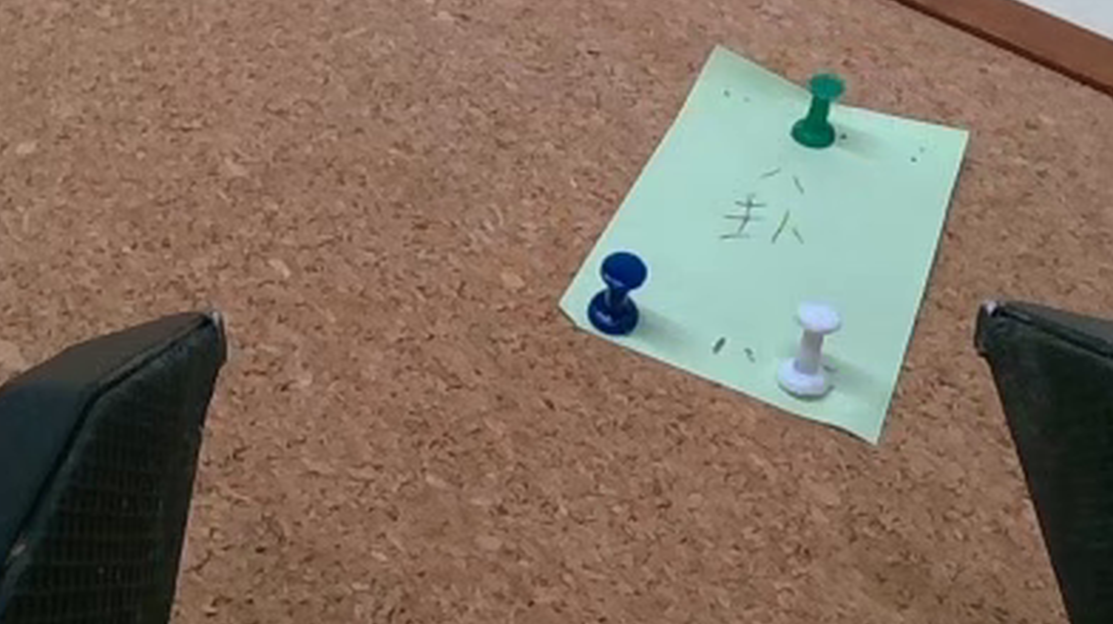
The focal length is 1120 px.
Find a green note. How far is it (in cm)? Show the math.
Pixel: (776, 242)
Opposite edges: (637, 179), (923, 289)
Apparent size = √((923 − 637)² + (289 − 179)²) = 306 px
Physical size ≈ 5.1 cm
Depth = focal length × physical size / apparent size = 1120 × 5.1 / 306 = 18.7 cm
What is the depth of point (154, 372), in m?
0.084
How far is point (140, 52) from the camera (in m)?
0.214
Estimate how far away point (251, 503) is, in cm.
14.4
